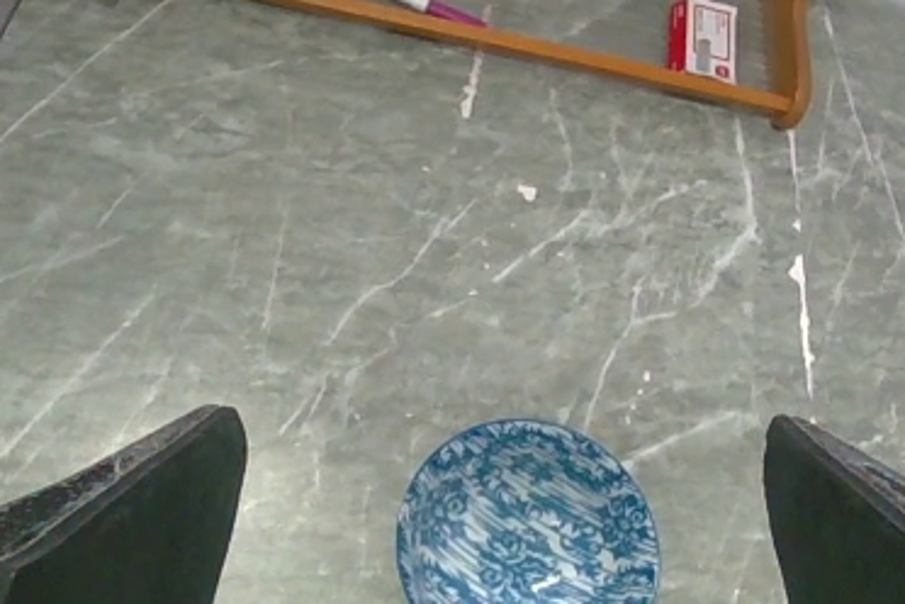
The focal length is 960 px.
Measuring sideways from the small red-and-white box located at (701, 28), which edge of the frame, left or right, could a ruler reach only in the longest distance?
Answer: left
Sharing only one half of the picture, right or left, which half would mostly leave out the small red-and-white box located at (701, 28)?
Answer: left
